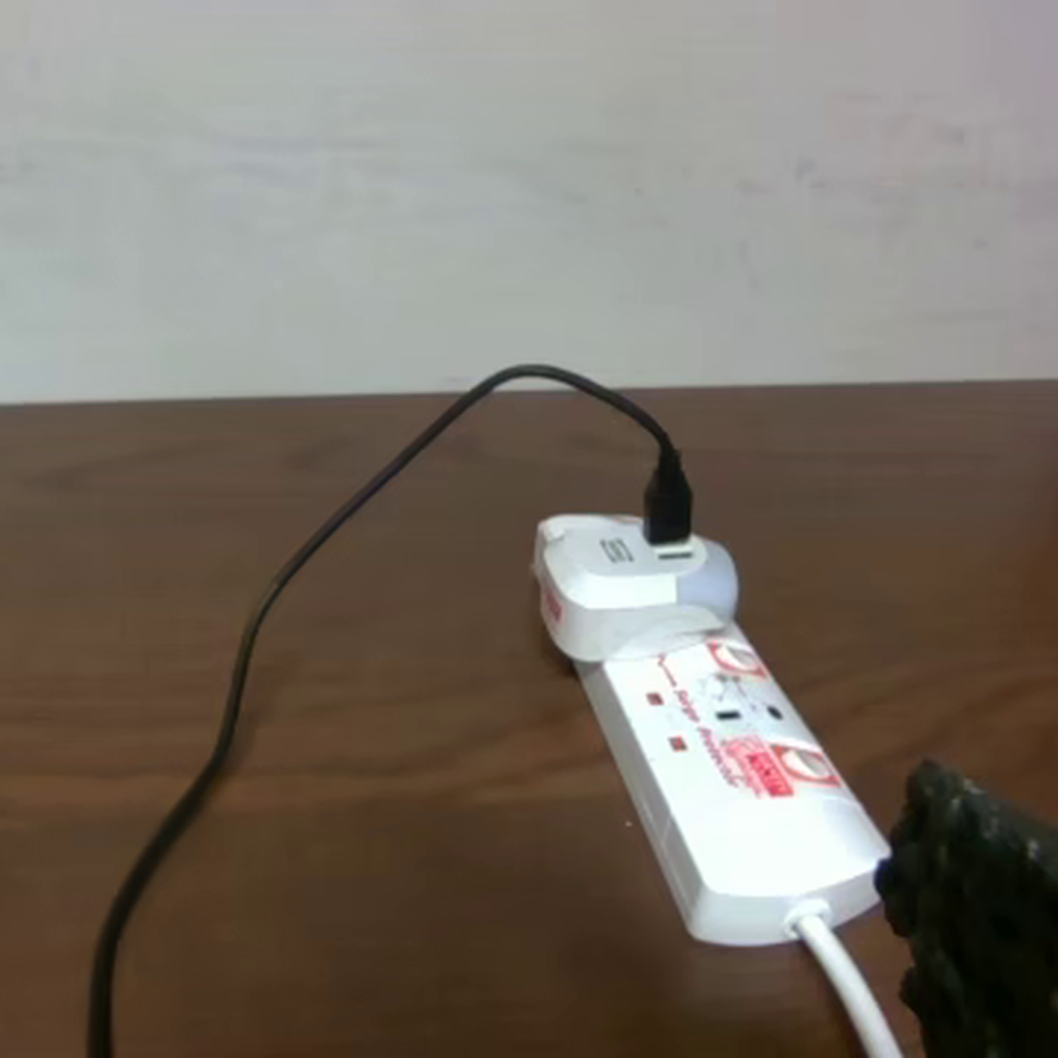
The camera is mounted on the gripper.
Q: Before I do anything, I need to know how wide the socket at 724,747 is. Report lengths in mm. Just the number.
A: 62
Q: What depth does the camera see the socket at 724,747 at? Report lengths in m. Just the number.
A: 0.310
